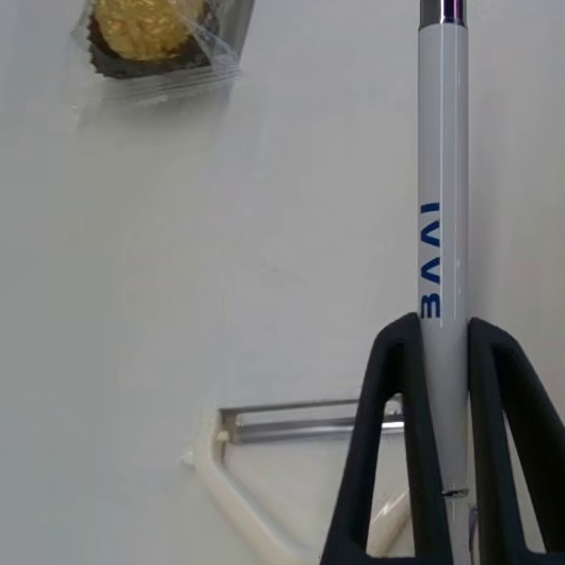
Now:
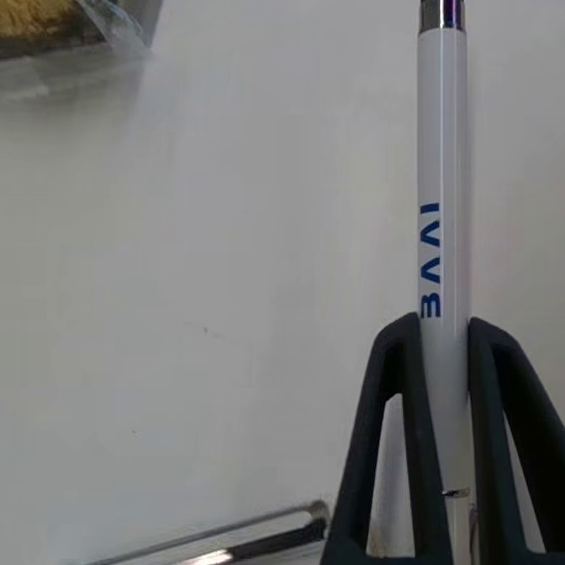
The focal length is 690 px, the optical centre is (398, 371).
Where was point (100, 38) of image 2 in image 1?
[206, 62]
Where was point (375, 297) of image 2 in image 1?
[400, 250]
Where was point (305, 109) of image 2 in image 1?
[353, 113]
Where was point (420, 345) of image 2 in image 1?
on the gripper
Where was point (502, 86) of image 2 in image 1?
[499, 97]
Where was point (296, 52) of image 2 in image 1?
[347, 71]
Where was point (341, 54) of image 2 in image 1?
[380, 72]
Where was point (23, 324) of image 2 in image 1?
[147, 266]
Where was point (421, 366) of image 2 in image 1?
on the gripper
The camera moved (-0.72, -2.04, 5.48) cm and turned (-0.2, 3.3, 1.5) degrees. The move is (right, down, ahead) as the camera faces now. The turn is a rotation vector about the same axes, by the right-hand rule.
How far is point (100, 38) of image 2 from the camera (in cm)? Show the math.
Same point in image 1: (206, 62)
Lens distortion: small
With the camera's turn undone = (206, 62) rotated by (0.2, -3.3, -1.5) degrees = (154, 59)
Parallax in x = 154 − 100 = 54 px
Pixels from centre = 154 − 398 = -244 px
Depth = (focal length × move right − pixels from centre × move ahead) / parallax = (690 × (-0.72) − (-244) × 5.48) / 54 = (-496.8 − (-1337.12)) / 54 = 840.32 / 54 = 15.6 cm
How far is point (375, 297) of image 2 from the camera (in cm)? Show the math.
Same point in image 1: (400, 250)
Lens distortion: small
With the camera's turn undone = (400, 250) rotated by (0.2, -3.3, -1.5) degrees = (357, 248)
Parallax in y = 248 − 297 = -49 px
Pixels from centre = 248 − 371 = -123 px
Depth = (focal length × move down − pixels from centre × move ahead) / parallax = (690 × (-2.04) − (-123) × 5.48) / (-49) = (-1407.6 − (-674.04)) / (-49) = -733.56 / (-49) = 15.0 cm
